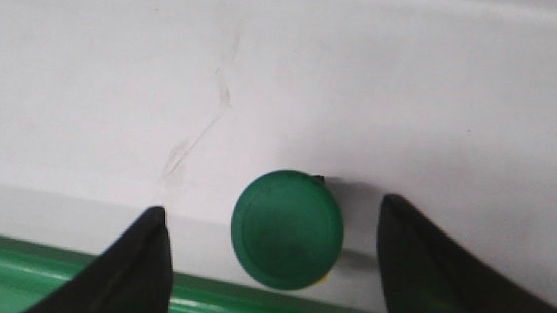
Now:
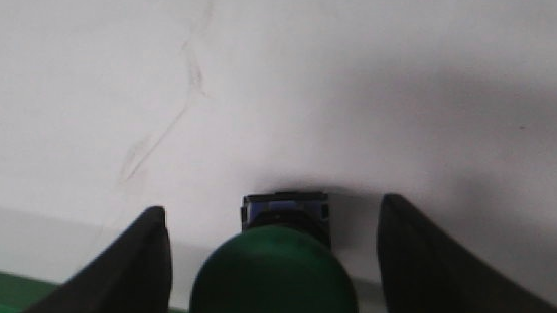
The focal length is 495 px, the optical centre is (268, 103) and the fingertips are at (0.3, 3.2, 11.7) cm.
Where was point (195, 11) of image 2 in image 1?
[225, 47]
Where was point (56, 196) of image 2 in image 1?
[113, 187]
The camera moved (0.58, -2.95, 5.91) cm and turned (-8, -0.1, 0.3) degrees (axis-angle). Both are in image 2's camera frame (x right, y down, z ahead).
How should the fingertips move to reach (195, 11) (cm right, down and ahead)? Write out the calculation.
Match in image 1: (225, 47)
Lens distortion: small
With the camera's turn undone = (225, 47) rotated by (8, 0.1, -0.3) degrees = (224, -24)
Disparity in y = -24 − 11 = -35 px
Pixels from centre = -24 − 103 = -127 px
Depth = (focal length × move down − pixels from centre × move ahead) ÷ disparity = (495 × (-2.95) − (-127) × 5.91) ÷ (-35) = (-1460.25 − (-750.57)) ÷ (-35) = -709.68 ÷ (-35) = 20.3 cm
Right of the camera = (x − centre x) × depth ÷ focal length = (195 − 268) × 20.3 ÷ 495 = -3.0 cm
Down from the camera = (y − centre y) × depth ÷ focal length = (11 − 103) × 20.3 ÷ 495 = -3.8 cm
Offset = (right, down, depth) − fingertips = (-3.0, -3.8, 20.3) − (0.3, 3.2, 11.7) = (-3.3, -7.0, 8.6) cm
Would closing now pinch that exact spot? no
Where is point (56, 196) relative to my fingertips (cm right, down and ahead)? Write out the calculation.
Match in image 1: (113, 187)
Lens distortion: small
With the camera's turn undone = (113, 187) rotated by (8, 0.1, -0.3) degrees = (116, 118)
Disparity in y = 118 − 196 = -78 px
Pixels from centre = 118 − 103 = 15 px
Depth = (focal length × move down − pixels from centre × move ahead) ÷ disparity = (495 × (-2.95) − 15 × 5.91) ÷ (-78) = (-1460.25 − 88.65) ÷ (-78) = -1548.9 ÷ (-78) = 19.9 cm
Right of the camera = (x − centre x) × depth ÷ focal length = (56 − 268) × 19.9 ÷ 495 = -8.5 cm
Down from the camera = (y − centre y) × depth ÷ focal length = (196 − 103) × 19.9 ÷ 495 = 3.7 cm
Offset = (right, down, depth) − fingertips = (-8.5, 3.7, 19.9) − (0.3, 3.2, 11.7) = (-8.8, 0.5, 8.2) cm
Would closing now pinch that exact spot? no
